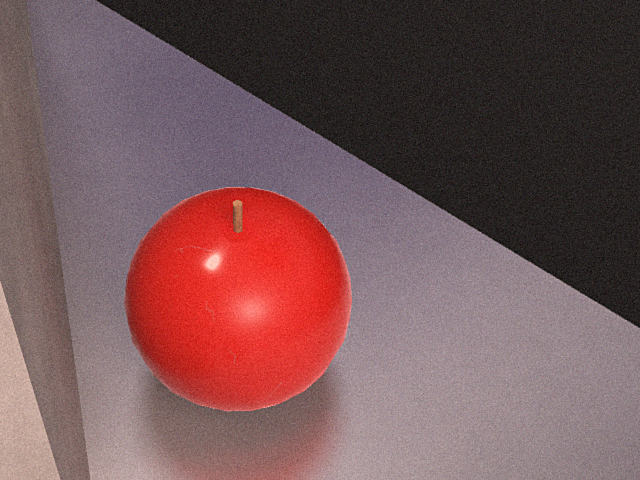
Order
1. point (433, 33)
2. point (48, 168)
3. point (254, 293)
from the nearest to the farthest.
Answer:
point (254, 293)
point (48, 168)
point (433, 33)

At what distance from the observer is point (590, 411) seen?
310 millimetres

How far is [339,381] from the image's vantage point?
313 mm

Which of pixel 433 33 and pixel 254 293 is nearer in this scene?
pixel 254 293

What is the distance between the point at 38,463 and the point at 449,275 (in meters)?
0.192

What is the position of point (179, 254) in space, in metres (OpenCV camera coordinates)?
(-0.037, 0.004, 0.269)

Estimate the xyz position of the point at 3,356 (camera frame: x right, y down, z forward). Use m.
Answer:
(-0.048, 0.018, 0.153)

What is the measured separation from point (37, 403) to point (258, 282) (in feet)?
0.345

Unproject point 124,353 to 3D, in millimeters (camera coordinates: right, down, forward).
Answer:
(-61, 35, 315)

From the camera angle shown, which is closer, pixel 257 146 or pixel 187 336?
pixel 187 336

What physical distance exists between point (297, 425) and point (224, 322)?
0.055 m

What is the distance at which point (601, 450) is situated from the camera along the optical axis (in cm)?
30.1

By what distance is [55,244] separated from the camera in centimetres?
31.8

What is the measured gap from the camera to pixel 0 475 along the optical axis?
177 millimetres

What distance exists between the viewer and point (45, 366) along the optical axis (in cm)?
19.4

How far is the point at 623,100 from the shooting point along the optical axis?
0.674 metres

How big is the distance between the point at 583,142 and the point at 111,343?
1.587ft

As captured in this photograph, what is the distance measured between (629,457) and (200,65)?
223 millimetres

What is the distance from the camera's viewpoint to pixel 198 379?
0.270m

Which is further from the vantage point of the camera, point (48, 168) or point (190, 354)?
point (48, 168)

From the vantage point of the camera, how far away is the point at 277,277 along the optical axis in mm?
266

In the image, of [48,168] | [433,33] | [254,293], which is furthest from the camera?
[433,33]

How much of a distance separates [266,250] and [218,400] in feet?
0.144
